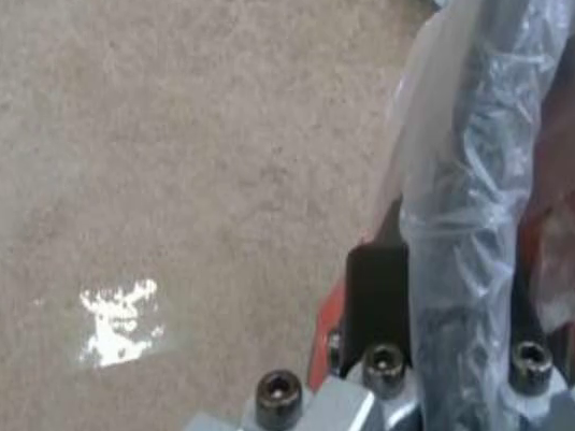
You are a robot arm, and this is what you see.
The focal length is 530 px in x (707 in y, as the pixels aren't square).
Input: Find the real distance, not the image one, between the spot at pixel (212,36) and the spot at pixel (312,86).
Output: 0.090 m
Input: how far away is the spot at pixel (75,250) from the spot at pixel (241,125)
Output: 0.143 m
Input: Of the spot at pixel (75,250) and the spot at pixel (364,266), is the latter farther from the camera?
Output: no
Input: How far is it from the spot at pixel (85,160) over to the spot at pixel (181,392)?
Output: 0.153 m
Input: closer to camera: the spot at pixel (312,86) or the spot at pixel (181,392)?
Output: the spot at pixel (181,392)
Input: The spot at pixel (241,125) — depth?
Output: 0.450 m
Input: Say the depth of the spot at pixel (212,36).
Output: 0.469 m
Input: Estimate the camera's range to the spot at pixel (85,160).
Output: 0.431 m
